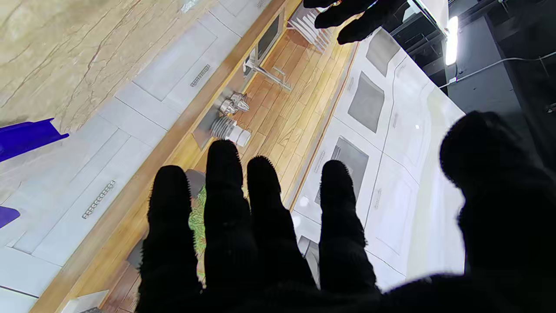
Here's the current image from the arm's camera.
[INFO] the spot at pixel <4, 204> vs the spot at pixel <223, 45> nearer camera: The spot at pixel <4, 204>.
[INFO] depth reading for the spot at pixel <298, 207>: 61.0 cm.
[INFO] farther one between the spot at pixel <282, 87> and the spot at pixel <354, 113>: The spot at pixel <354, 113>.
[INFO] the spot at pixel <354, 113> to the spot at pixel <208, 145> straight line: 50.1 cm.
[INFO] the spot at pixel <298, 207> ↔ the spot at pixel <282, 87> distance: 34.4 cm.
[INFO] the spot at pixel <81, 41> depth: 27.9 cm.
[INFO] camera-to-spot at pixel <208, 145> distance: 55.9 cm.
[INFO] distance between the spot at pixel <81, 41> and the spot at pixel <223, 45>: 41.6 cm.
